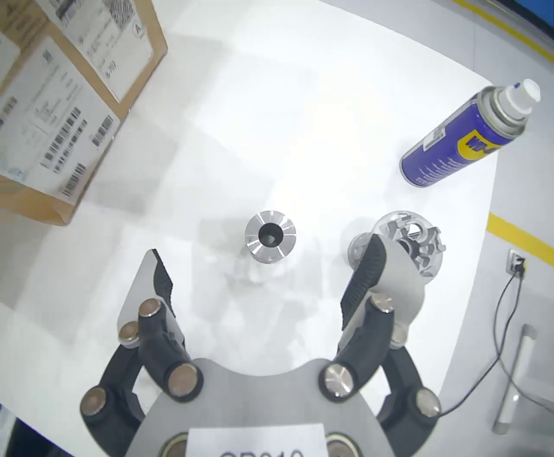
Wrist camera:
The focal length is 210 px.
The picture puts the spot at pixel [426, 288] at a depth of 0.198 meters.
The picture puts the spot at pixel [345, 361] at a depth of 0.062 meters.
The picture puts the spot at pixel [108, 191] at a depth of 0.209 meters.
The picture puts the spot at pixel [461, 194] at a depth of 0.216 meters.
